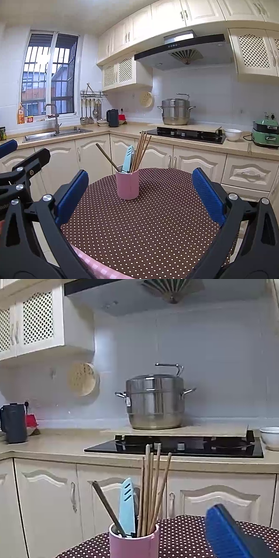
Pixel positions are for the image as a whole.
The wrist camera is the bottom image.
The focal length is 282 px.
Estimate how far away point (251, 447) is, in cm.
102.5
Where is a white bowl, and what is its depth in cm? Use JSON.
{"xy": [276, 438], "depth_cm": 91.8}
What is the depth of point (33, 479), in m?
1.341
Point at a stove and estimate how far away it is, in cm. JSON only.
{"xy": [173, 444], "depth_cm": 110.3}
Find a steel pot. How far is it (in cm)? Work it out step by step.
Pixel: (153, 400)
Opposite edges: (128, 418), (184, 385)
Apparent span = sqrt((184 - 128)**2 + (418 - 385)**2) = 65 px
Actual span ~ 29.3 cm
Depth = focal length * actual span / apparent span = 282 * 29.3 / 65 = 127.1 cm
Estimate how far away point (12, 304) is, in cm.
160.2
